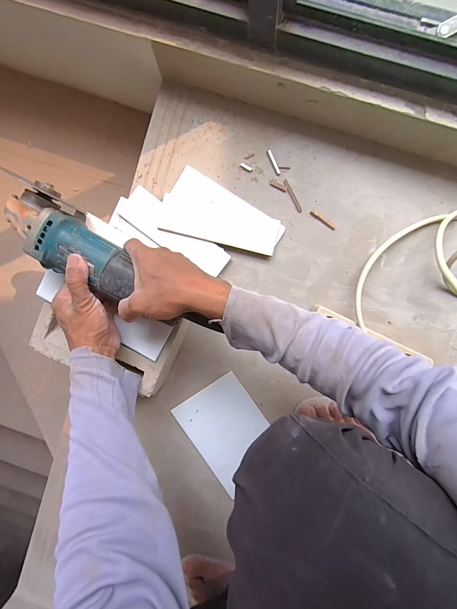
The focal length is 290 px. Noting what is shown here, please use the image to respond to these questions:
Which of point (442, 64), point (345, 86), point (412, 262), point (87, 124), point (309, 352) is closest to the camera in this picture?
point (309, 352)

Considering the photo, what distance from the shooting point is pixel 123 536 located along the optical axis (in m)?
0.274

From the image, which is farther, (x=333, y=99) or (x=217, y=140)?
(x=217, y=140)

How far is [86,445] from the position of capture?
297mm

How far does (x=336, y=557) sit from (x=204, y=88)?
585 mm

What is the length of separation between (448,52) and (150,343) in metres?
0.504

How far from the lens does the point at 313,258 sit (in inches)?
19.33

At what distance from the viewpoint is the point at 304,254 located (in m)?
0.493

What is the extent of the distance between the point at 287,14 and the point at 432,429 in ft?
1.547

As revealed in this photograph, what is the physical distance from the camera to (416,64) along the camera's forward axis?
0.348 metres

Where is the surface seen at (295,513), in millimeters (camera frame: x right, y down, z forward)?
(36, 111, 155)

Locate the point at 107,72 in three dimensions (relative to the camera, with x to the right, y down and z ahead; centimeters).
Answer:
(-23.6, -45.2, 56.9)

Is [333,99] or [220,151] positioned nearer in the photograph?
[333,99]

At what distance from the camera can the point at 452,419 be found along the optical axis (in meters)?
0.219

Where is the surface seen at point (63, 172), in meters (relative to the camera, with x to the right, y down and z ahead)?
(-0.376, -0.301, 0.664)

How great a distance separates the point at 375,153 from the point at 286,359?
386 millimetres

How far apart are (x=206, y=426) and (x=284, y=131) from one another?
0.519m

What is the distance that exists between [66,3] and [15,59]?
27.1cm

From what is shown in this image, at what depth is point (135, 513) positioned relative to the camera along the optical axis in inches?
11.35

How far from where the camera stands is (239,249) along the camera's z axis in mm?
494

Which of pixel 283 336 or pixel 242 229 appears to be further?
pixel 242 229

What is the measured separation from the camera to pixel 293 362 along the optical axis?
0.294 m

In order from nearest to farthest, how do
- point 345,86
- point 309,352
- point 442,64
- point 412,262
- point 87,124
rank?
point 309,352 → point 442,64 → point 345,86 → point 412,262 → point 87,124
